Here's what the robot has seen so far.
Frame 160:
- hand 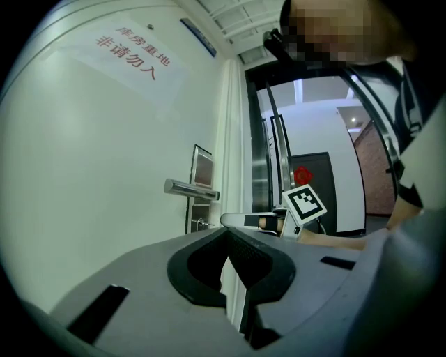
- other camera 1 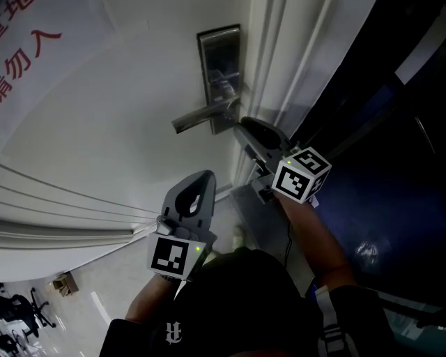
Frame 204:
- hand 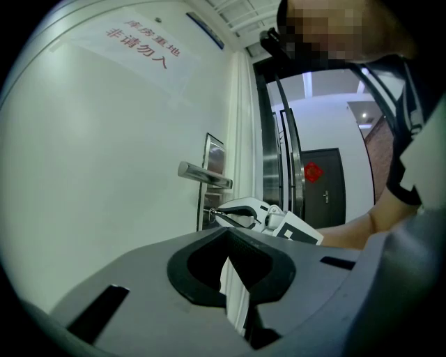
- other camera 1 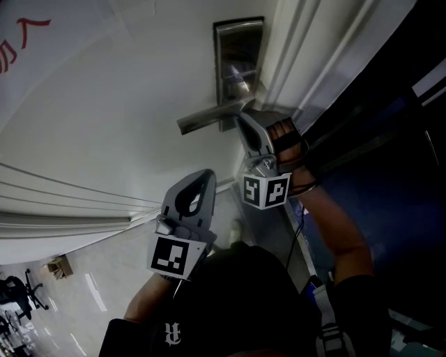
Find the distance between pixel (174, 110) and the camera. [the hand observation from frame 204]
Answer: Around 18.6 centimetres.
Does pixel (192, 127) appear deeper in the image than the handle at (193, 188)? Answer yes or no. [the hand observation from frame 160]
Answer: Yes.
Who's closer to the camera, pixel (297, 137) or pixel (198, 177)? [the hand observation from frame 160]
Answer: Pixel (198, 177).
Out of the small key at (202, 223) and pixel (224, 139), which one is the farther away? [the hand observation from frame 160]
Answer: Pixel (224, 139).
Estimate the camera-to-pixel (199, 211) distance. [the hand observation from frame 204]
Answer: Around 22.7 centimetres.
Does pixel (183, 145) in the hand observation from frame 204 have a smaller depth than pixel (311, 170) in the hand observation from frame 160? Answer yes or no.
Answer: Yes.
